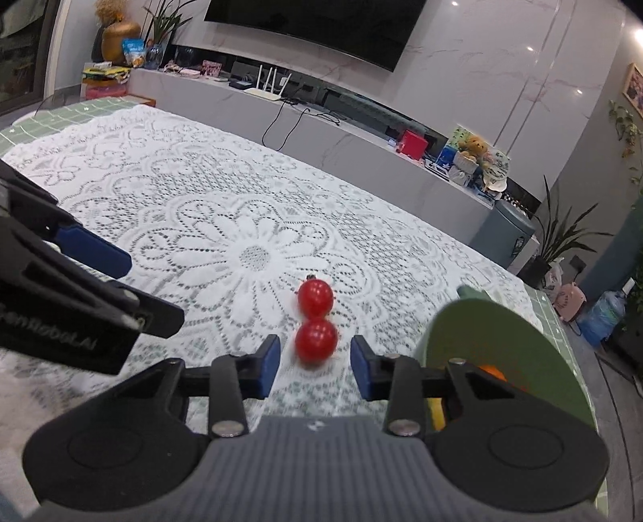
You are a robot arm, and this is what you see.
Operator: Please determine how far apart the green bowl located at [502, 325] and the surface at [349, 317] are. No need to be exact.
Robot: approx 136 mm
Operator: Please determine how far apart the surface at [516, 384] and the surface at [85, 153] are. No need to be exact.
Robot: approx 588 mm
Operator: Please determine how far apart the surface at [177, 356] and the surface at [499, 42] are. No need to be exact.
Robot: approx 1943 mm
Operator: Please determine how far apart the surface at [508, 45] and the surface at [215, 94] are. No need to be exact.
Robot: approx 1707 mm
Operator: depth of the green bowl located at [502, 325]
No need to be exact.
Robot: It's 215 mm away.
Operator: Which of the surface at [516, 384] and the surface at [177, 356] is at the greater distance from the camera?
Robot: The surface at [516, 384], I'd say.
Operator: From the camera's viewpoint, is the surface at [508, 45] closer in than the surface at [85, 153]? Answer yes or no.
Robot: No
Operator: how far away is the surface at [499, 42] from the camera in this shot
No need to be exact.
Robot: The surface at [499, 42] sits about 1070 mm away.
